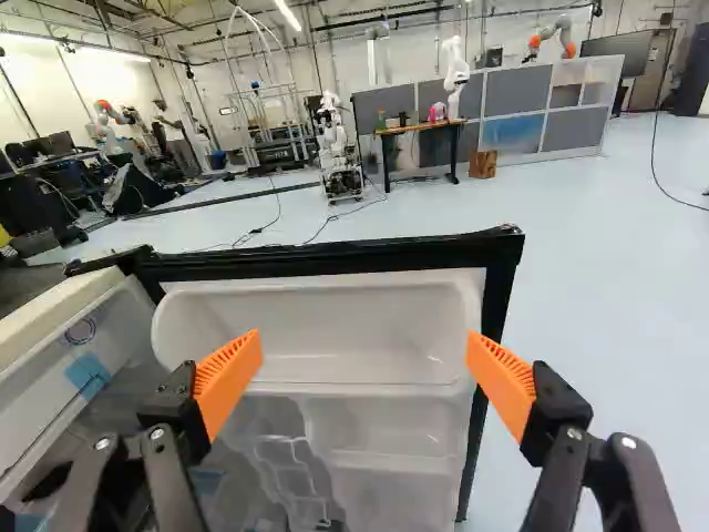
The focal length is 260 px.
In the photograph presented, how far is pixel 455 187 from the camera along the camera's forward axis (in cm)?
328.3

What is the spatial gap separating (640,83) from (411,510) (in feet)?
35.559

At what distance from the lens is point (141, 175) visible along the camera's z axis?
4.187 metres

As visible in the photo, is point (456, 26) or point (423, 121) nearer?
point (423, 121)

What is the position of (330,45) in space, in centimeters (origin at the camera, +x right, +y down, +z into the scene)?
(-89.5, -589.5, 660.6)

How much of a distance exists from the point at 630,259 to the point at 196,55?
942.7cm

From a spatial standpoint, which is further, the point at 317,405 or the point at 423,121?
the point at 423,121

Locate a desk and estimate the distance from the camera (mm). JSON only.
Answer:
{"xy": [417, 128], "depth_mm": 3143}

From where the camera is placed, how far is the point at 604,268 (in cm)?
157.7

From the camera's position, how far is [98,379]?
36.8 cm

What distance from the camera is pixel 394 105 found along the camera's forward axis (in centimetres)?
332.1

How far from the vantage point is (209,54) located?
6.475m

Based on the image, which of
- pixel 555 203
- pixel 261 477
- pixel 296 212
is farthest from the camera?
pixel 296 212

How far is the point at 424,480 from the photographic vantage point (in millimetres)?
436

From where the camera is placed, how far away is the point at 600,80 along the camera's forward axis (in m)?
3.311

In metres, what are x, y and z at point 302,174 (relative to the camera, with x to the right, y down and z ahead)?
(-1.261, -2.073, 5.289)

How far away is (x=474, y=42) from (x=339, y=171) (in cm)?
649.6

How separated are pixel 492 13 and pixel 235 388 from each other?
368.99 inches
